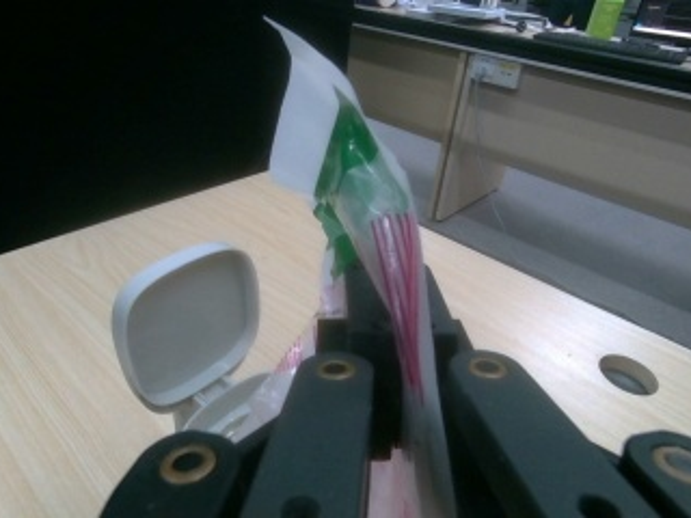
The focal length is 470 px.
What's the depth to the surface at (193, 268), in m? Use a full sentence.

From the viewpoint of this photo, the surface at (193, 268) is 0.208 m away.

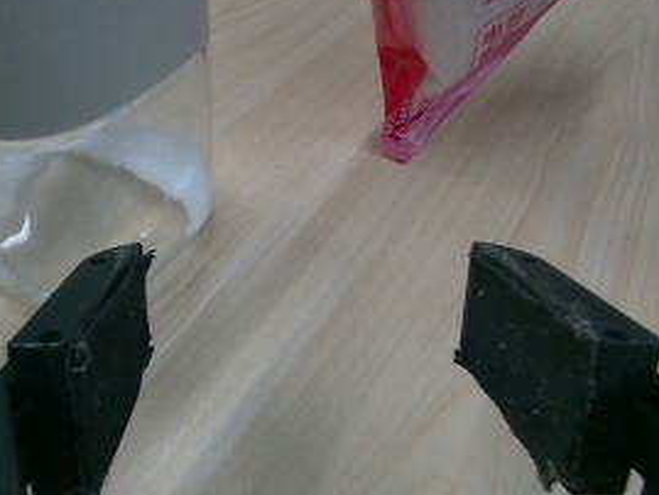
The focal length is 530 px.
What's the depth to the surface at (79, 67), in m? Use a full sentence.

From the viewpoint of this photo, the surface at (79, 67) is 0.094 m away.

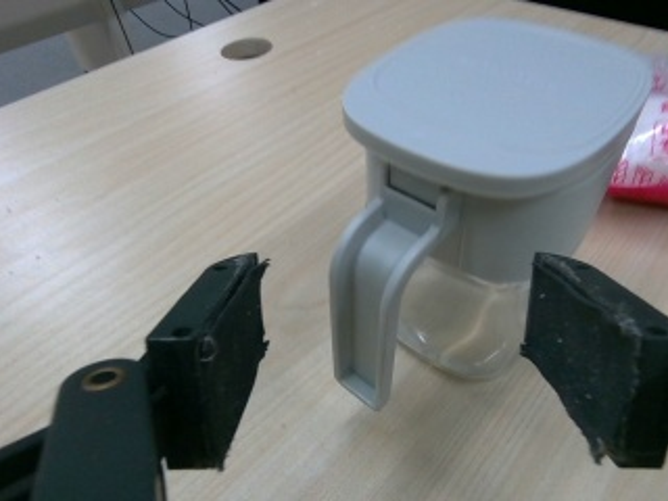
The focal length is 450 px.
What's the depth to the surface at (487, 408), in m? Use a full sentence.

From the viewpoint of this photo, the surface at (487, 408) is 0.177 m away.

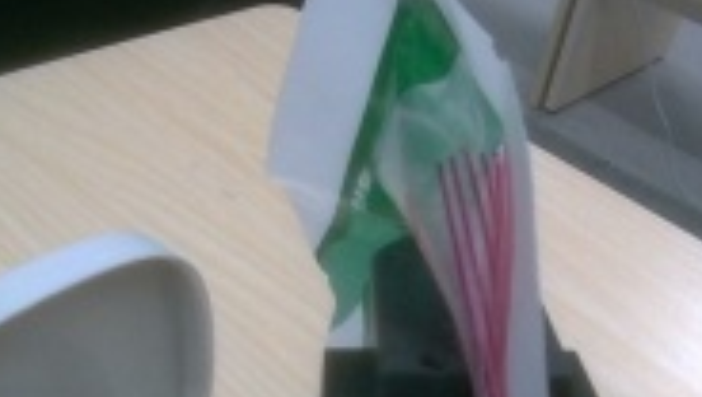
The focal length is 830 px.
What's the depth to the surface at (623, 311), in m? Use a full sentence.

From the viewpoint of this photo, the surface at (623, 311) is 0.445 m away.

